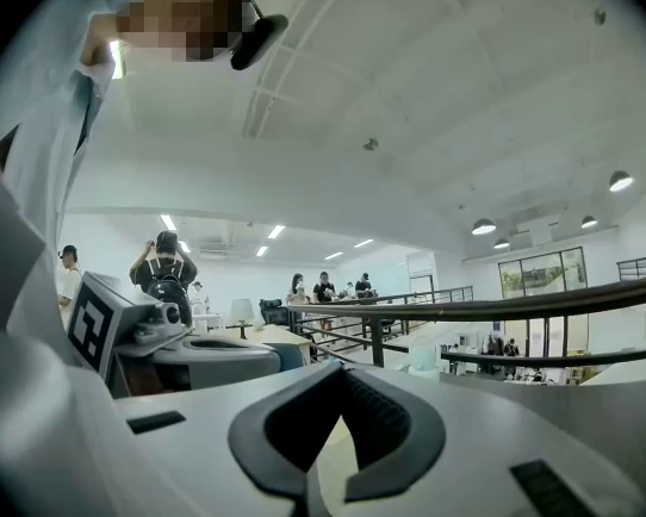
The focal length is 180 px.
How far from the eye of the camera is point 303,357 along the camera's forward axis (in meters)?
0.939

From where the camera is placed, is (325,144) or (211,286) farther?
(211,286)

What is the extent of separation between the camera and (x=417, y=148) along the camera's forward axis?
8.571 ft

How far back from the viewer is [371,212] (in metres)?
3.157

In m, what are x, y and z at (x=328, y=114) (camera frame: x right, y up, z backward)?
(0.036, 2.013, -2.177)

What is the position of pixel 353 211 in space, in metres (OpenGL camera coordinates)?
(0.506, 0.804, -2.981)

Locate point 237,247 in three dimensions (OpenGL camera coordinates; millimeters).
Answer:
(-3013, 422, -6139)

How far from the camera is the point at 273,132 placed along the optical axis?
2.420 metres

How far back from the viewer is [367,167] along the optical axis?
3.191 meters

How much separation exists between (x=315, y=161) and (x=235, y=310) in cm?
245.4

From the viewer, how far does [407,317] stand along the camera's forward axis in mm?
801

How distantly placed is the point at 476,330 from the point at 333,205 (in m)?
6.444

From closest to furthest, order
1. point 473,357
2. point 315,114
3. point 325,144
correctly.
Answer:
point 473,357 → point 315,114 → point 325,144

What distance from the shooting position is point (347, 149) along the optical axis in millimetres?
2783

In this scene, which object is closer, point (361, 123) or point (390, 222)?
point (361, 123)

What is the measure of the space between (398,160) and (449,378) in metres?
3.464

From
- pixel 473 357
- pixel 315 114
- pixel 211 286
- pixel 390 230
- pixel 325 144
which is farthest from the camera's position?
pixel 211 286

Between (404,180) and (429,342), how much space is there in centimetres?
385.6

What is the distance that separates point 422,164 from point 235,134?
126.04 inches

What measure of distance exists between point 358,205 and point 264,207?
62.04 inches

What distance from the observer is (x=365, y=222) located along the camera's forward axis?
10.095 ft

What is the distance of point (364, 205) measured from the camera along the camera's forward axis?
308.7 cm

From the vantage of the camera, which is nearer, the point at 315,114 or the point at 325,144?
the point at 315,114
